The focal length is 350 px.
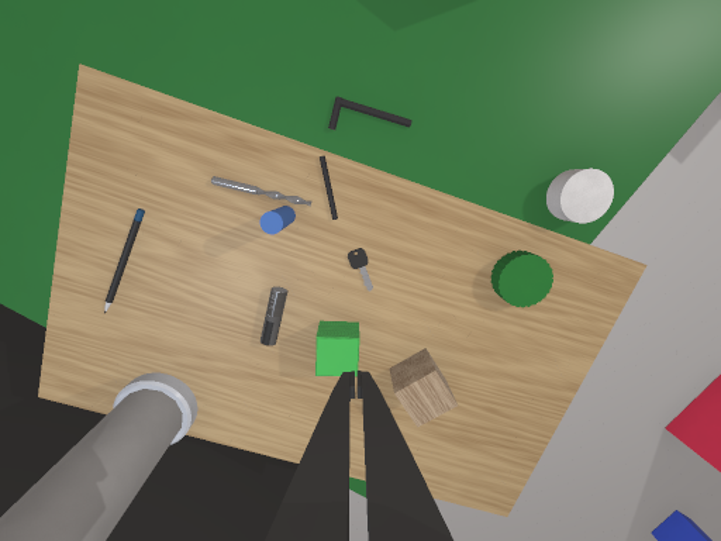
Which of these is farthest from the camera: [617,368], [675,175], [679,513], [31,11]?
[679,513]

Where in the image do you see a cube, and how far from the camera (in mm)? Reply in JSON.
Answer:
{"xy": [337, 348], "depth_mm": 359}

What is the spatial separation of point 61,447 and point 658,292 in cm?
170.0

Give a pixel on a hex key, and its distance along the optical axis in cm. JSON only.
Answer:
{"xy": [364, 110], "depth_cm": 33.8}

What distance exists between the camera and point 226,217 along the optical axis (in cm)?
36.7

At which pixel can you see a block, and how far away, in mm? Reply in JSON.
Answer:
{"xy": [421, 388], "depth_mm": 367}

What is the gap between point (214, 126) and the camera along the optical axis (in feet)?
1.130

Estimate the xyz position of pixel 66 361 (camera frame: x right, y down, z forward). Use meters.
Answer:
(-0.344, 0.106, 0.405)

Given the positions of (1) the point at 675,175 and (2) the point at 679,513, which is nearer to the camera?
(1) the point at 675,175

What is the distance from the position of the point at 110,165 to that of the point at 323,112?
0.223m

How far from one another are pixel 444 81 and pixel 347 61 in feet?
0.317

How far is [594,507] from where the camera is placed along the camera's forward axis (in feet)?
4.877

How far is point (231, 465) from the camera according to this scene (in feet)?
2.231

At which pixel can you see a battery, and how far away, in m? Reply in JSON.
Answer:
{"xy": [273, 316], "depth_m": 0.377}

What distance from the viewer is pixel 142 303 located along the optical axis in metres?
0.389

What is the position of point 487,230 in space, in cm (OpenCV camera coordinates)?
(13.9, -4.4, 37.7)

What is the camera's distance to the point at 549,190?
364 millimetres

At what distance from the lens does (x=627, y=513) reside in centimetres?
149.9

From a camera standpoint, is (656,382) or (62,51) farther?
(656,382)

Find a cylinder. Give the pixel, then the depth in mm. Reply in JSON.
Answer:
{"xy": [278, 220], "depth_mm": 300}

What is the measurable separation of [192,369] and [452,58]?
0.441m

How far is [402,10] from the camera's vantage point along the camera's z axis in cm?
32.3
